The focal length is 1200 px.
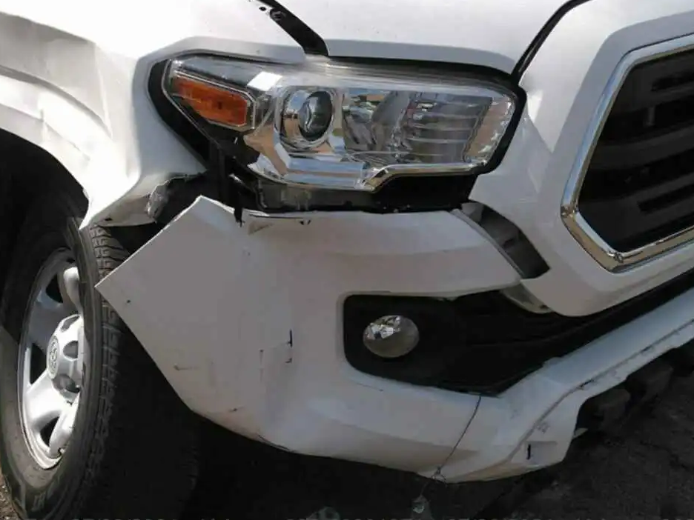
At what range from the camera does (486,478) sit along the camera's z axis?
227 centimetres

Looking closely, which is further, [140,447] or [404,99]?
[140,447]

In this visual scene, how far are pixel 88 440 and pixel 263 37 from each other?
35.8 inches

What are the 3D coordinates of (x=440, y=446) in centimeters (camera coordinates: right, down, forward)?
(17, 34, 218)

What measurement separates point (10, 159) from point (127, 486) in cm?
83

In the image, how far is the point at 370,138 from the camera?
79.8 inches

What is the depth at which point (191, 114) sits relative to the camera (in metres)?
2.04

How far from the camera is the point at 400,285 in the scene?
2.08m

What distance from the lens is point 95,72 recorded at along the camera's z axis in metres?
2.17

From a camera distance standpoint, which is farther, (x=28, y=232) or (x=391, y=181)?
(x=28, y=232)

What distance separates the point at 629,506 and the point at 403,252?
138 centimetres

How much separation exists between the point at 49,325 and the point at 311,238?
3.20ft

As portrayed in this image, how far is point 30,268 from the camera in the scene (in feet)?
9.02

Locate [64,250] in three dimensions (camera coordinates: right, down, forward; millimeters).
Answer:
(-626, -21, 2620)

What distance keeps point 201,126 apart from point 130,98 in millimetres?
149

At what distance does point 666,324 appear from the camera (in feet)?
8.27

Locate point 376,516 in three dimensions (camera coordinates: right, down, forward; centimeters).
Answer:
(6, 50, 236)

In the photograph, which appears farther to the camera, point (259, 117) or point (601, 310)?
point (601, 310)

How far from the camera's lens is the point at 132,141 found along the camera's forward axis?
2.08 metres

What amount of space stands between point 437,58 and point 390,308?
17.5 inches

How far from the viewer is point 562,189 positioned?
6.88 feet
